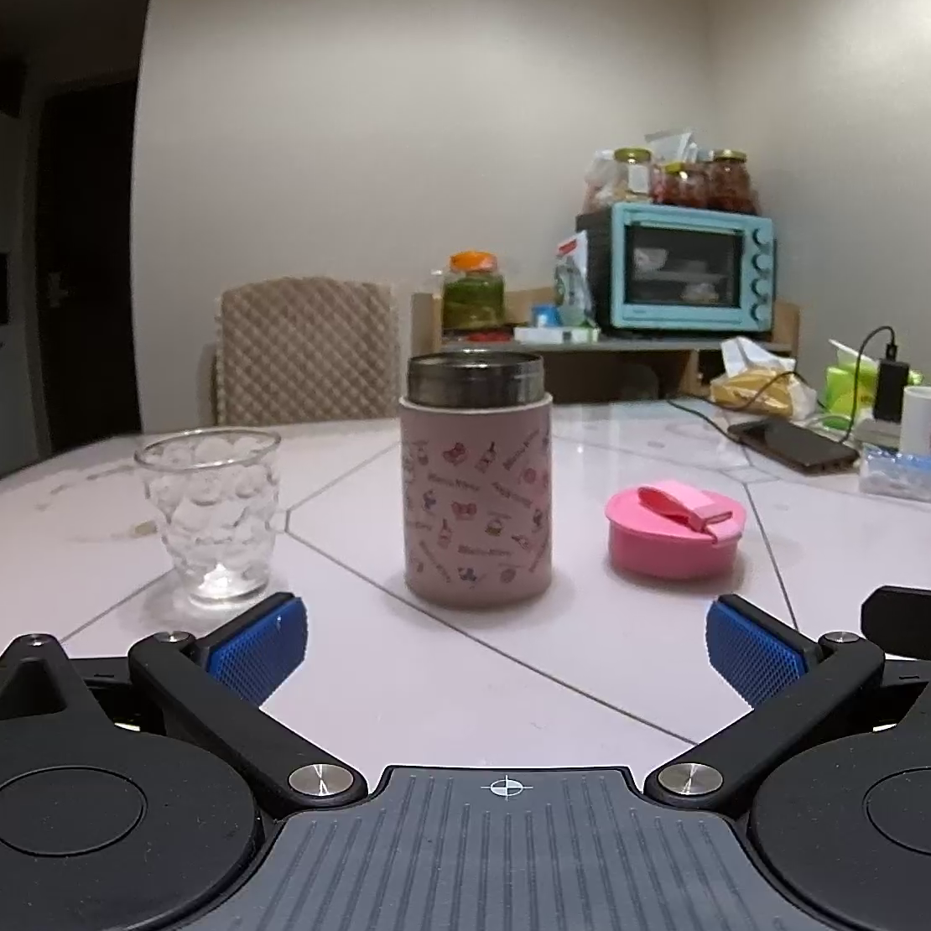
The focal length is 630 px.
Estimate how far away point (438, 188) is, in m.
1.450
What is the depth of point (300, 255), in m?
1.413
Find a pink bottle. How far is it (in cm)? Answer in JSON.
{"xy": [476, 493], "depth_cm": 31.1}
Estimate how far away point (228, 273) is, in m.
1.384
